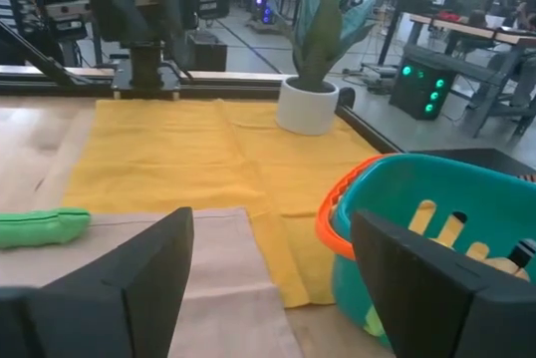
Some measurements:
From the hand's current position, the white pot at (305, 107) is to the right.
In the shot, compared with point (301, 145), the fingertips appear lower.
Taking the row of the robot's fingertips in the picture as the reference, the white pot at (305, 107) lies above it.
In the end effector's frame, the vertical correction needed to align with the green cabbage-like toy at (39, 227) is 8.2 cm down.
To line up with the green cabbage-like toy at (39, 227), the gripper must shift left.
